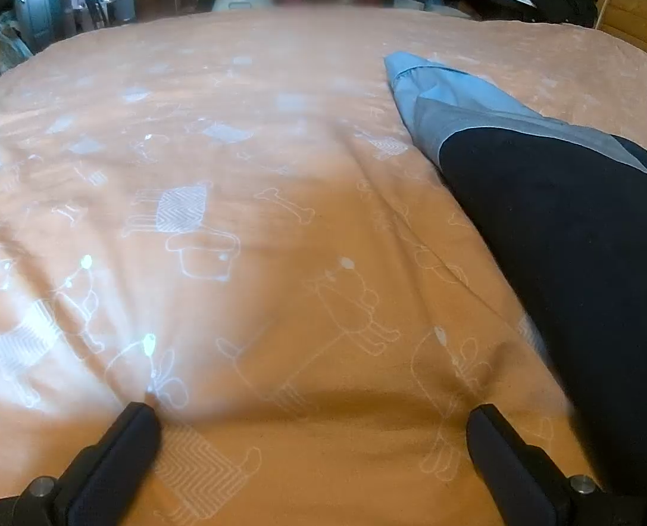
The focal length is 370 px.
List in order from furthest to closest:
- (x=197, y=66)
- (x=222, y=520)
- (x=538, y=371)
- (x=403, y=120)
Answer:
(x=197, y=66)
(x=403, y=120)
(x=538, y=371)
(x=222, y=520)

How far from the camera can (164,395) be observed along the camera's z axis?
0.340 ft

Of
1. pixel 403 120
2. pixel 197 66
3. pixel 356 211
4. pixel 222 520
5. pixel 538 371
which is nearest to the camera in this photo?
pixel 222 520

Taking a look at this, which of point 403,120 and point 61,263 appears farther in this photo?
point 403,120

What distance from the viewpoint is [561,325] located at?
0.130m

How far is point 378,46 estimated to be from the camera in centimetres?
51.0

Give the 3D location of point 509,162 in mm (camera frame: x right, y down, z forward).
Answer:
(112, -64, 199)

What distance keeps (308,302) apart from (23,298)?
0.126 metres

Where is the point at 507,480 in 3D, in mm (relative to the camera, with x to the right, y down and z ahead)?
(48, 54, 74)

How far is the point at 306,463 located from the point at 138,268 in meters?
0.103

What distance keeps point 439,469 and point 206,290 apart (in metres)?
0.103

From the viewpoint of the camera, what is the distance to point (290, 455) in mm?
94

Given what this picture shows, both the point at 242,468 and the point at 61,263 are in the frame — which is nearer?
the point at 242,468

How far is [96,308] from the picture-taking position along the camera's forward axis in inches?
4.90

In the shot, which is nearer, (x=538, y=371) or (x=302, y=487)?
(x=302, y=487)

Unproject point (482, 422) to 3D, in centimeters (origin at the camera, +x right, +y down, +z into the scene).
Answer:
(4.7, 4.5, 9.3)

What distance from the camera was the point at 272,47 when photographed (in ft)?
1.538

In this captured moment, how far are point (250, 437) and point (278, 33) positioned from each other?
2.085 feet

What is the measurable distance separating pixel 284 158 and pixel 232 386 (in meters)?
0.149

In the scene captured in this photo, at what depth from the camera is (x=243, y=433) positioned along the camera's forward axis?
3.86 inches

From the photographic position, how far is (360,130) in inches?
10.32

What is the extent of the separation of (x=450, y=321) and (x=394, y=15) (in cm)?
95.1

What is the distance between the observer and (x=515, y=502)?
0.067m
